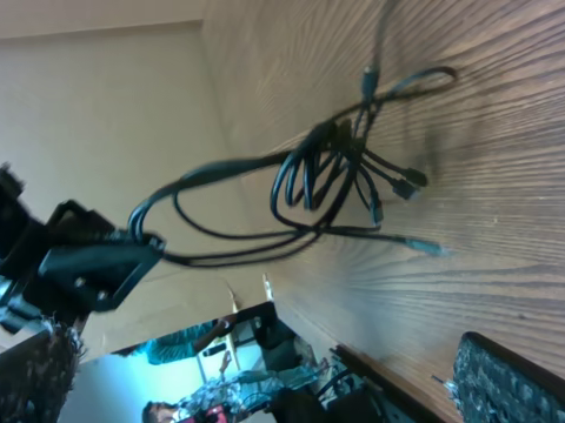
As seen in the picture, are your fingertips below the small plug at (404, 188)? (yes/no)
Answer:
Yes.
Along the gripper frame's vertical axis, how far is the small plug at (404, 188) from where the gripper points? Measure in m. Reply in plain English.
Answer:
The up/down offset of the small plug at (404, 188) from the tool axis, in gripper coordinates, is 0.066 meters down.
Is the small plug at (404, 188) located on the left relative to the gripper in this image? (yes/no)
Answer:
no
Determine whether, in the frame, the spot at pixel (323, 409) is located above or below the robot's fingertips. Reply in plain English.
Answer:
In the frame, the spot at pixel (323, 409) is below the robot's fingertips.
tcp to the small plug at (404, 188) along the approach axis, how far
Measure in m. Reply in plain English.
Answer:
The forward distance from the fingertips along the gripper's axis to the small plug at (404, 188) is 0.280 meters.
